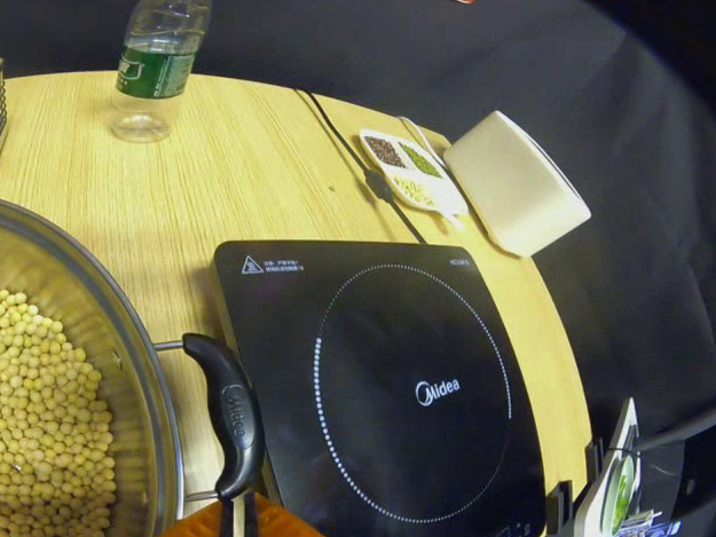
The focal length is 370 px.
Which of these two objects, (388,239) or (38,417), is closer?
(38,417)

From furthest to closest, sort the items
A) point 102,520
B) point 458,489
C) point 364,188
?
point 364,188 > point 458,489 > point 102,520

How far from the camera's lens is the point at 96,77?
0.955ft

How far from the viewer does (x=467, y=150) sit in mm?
568

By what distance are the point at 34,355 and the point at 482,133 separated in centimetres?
63.8

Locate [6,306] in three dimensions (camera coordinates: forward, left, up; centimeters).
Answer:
(12.9, 18.5, -1.5)

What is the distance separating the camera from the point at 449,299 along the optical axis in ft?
0.949

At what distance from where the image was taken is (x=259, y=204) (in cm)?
29.3

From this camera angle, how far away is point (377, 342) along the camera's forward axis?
219 millimetres

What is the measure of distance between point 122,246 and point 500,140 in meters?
0.538

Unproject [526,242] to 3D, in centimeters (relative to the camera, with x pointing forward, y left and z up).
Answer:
(51.2, -25.8, 5.4)

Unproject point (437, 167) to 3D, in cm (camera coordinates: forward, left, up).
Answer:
(53.8, -13.0, 17.4)

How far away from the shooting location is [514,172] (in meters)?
0.491

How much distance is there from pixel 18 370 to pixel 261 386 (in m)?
0.130

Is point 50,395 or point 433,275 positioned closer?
point 50,395

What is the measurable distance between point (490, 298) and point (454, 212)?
17.8 cm

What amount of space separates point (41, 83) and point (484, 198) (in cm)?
60.0

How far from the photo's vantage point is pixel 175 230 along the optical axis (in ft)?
0.745

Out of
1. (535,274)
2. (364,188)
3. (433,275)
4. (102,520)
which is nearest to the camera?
(102,520)

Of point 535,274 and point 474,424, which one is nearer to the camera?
point 474,424

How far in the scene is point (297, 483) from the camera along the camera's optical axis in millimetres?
142

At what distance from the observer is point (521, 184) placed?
0.481 m

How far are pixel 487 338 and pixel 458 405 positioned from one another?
0.083m
